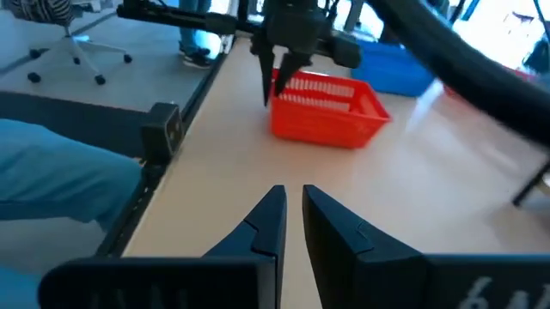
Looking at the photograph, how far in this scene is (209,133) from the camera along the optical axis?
363 millimetres

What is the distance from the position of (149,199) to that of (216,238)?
8.0 cm

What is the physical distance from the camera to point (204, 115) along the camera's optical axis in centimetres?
39.1

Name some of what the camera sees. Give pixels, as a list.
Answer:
- blue sleeve [59, 163]

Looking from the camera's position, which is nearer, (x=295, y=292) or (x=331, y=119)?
(x=295, y=292)

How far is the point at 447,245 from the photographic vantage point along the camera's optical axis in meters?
0.280

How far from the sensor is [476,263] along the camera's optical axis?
0.116 feet

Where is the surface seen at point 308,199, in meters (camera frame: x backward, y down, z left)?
(-0.092, 0.014, -0.011)

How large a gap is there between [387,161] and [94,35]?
2.928 meters

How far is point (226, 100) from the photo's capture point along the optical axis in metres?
0.429

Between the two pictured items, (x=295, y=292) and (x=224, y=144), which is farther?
(x=224, y=144)

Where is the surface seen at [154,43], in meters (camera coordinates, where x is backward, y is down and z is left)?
(-2.509, -1.014, 1.088)

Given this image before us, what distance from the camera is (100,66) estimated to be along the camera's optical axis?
2076 millimetres

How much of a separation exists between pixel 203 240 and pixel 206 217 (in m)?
0.025

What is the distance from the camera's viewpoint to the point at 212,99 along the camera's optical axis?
0.423 meters

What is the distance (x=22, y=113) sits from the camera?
1574mm

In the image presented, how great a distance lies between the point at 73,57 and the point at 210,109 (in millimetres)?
2348

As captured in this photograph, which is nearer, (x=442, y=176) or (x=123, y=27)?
(x=442, y=176)
